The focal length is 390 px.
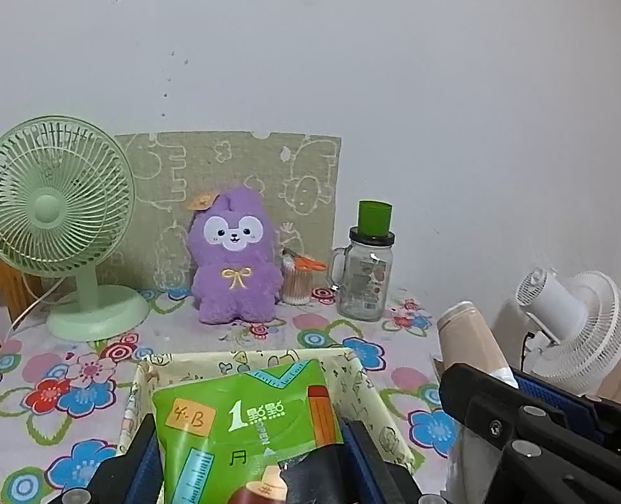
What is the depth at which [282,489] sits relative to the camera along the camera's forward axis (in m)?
0.083

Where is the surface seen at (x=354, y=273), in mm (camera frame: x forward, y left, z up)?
(614, -70, -32)

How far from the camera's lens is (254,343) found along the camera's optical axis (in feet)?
1.750

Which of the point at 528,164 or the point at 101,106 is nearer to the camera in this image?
the point at 101,106

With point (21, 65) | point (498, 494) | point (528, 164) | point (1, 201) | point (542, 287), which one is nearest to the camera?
point (498, 494)

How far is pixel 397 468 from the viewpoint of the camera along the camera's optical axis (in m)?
0.084

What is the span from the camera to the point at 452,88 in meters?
0.690

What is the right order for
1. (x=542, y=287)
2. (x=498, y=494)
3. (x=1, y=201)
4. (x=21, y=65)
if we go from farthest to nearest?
(x=542, y=287) → (x=21, y=65) → (x=1, y=201) → (x=498, y=494)

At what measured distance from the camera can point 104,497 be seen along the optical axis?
0.062 metres

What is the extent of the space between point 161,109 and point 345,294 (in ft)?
1.409

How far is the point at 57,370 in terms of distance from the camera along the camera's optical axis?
1.360 feet

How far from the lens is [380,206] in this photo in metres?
0.590

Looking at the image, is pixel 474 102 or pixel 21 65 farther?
pixel 474 102

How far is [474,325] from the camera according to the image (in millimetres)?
142

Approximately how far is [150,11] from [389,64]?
0.419 metres

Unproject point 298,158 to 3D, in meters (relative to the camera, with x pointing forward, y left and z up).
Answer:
(0.673, 0.018, 0.164)

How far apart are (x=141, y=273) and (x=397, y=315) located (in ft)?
1.516

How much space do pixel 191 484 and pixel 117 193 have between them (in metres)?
0.427

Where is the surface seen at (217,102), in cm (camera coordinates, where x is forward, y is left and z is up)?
(61.3, 14.5, 25.6)

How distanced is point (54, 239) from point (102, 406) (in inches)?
8.33

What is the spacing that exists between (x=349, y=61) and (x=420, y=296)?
48.6cm

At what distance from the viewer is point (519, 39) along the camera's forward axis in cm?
68.3

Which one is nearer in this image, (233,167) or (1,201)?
(1,201)
